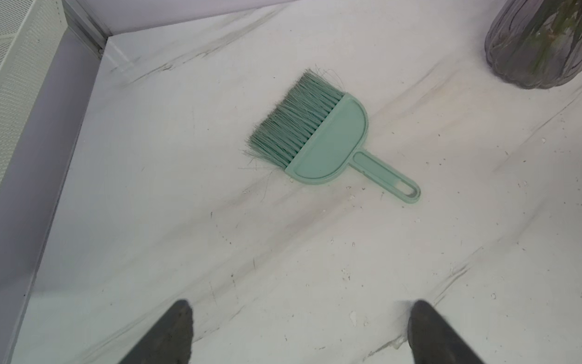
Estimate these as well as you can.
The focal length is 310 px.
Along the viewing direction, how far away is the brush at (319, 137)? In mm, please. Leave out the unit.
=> 360
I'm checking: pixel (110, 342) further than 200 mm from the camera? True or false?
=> true
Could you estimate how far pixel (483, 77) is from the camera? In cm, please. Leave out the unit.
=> 35.5
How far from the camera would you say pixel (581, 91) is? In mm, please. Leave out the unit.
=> 326
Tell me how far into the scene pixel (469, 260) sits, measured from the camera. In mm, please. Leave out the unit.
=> 294
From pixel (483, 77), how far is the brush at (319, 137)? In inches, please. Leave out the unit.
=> 8.3
